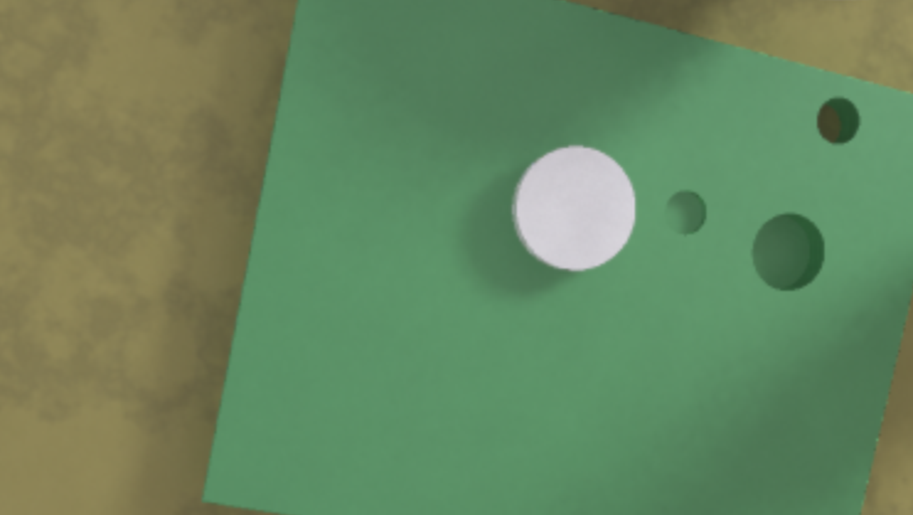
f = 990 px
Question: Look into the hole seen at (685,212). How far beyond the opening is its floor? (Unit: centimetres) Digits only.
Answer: 0.3

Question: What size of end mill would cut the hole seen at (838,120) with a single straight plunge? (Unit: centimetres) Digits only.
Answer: 1.4

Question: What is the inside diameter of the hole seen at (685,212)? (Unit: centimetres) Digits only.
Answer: 1.3

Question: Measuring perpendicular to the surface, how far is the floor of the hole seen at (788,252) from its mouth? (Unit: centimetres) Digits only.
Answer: 1.0

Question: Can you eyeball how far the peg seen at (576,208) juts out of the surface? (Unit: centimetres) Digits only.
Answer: 0.8

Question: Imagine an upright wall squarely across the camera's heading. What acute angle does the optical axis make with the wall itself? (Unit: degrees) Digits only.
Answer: 7

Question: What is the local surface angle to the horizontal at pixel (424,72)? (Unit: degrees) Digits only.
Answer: 0

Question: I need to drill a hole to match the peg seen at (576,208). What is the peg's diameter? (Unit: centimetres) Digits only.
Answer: 3.4

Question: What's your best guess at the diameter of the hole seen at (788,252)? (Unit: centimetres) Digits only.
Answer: 2.3

